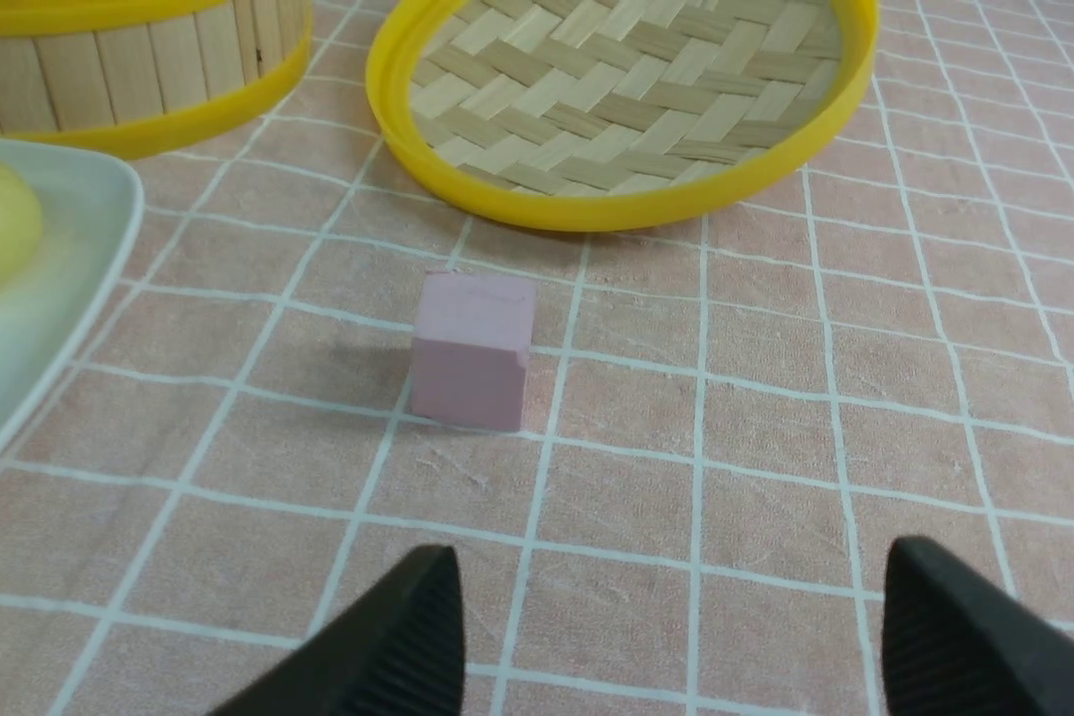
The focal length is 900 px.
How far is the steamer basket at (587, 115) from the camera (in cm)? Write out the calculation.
True size ≈ 20.0 cm
Opposite edges: (377, 115), (849, 115)
Size in the image = 849 - 377 = 472 px
Distance = focal length × true size / size in the image = 900 × 20.0 / 472 = 38.1 cm
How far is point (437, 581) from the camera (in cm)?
10.5
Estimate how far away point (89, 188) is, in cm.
30.7
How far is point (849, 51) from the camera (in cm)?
38.2
